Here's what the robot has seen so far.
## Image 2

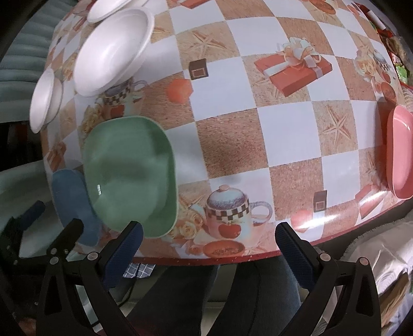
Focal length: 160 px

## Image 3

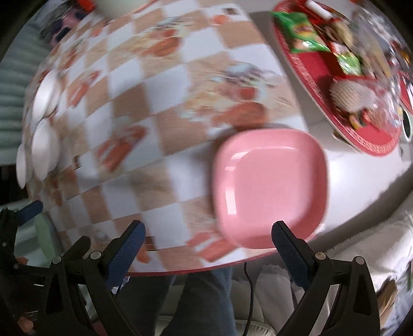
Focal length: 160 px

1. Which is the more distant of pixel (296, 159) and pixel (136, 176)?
Pixel (136, 176)
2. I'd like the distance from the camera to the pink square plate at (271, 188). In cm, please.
19.5 cm
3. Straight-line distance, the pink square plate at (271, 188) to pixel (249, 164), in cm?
4.4 cm
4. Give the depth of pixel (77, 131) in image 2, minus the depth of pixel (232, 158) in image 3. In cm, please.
4.3 cm
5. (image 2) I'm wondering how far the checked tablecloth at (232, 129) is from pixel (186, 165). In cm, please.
7.9 cm
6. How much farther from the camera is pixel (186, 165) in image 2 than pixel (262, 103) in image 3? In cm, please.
3.3 cm
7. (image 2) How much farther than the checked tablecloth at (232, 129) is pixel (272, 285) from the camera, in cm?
4.9 cm
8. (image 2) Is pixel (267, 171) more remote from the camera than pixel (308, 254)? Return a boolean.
True
